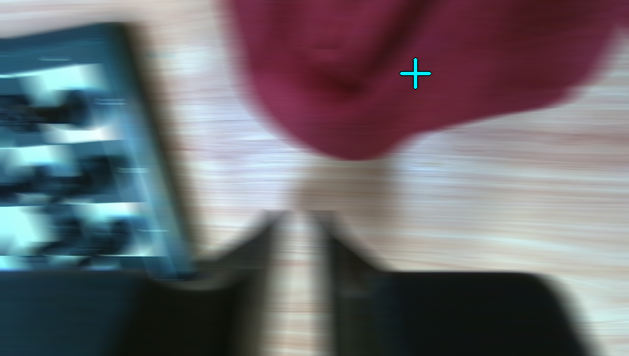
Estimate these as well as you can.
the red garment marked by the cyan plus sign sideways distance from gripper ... Right: 1.3 inches.
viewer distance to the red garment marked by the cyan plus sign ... 3.2 inches.
